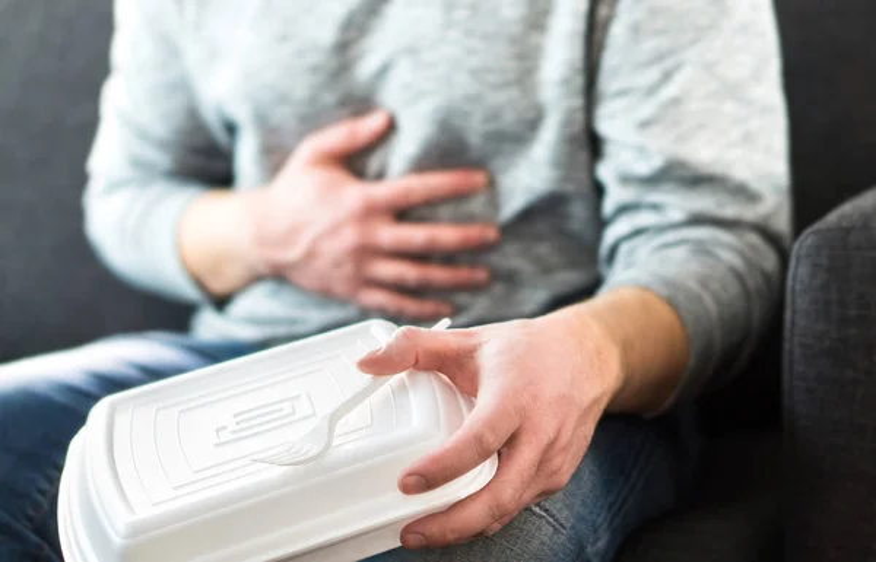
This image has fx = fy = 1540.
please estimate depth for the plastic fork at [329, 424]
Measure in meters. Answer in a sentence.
The depth is 0.893 meters.

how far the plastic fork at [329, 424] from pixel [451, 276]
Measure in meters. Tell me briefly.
Around 0.389 meters, point to point.

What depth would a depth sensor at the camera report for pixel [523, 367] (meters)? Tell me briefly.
Maybe 0.942 meters.

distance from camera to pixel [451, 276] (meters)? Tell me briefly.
Roughly 1.265 meters.

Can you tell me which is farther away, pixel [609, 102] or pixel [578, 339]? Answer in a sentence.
I'd go with pixel [609, 102].

